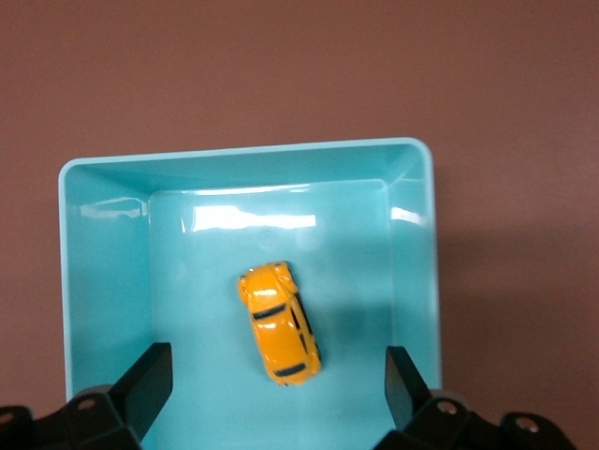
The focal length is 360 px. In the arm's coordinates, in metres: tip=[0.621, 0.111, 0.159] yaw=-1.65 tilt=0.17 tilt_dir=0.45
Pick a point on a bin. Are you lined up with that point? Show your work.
Bin: pixel (65, 282)
Spot straight below the gripper: (305, 311)
Gap right in the picture ~ -0.155 m
Gap up in the picture ~ 0.033 m
Picture right, in the arm's axes = (cos(yaw), sin(yaw)) = (cos(-1.65), sin(-1.65)) = (-0.079, -0.997)
Picture up, in the arm's axes = (-sin(yaw), cos(yaw)) = (0.997, -0.079)
Move = gap right * picture right + gap up * picture up = -0.155 * (-0.079, -0.997) + 0.033 * (0.997, -0.079) = (0.045, 0.152) m
New position = tip + move = (0.621, 0.111) + (0.045, 0.152) = (0.666, 0.263) m
Distance to move = sqrt(0.045**2 + 0.152**2) = 0.159 m
Lined up (within 0.02 m)? 0.159 >= 0.02, so no
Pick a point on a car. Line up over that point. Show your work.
Car: pixel (277, 322)
Spot straight below the gripper: (305, 311)
Gap right in the picture ~ -0.021 m
Gap up in the picture ~ -0.005 m
Picture right, in the arm's axes = (cos(yaw), sin(yaw)) = (cos(-1.65), sin(-1.65)) = (-0.079, -0.997)
Picture up, in the arm's axes = (-sin(yaw), cos(yaw)) = (0.997, -0.079)
Move = gap right * picture right + gap up * picture up = -0.021 * (-0.079, -0.997) + (-0.005) * (0.997, -0.079) = (-0.003, 0.021) m
New position = tip + move = (0.621, 0.111) + (-0.003, 0.021) = (0.618, 0.132) m
Distance to move = sqrt((-0.003)**2 + 0.021**2) = 0.021 m
Lined up already (within 0.02 m)? 0.021 >= 0.02, so no
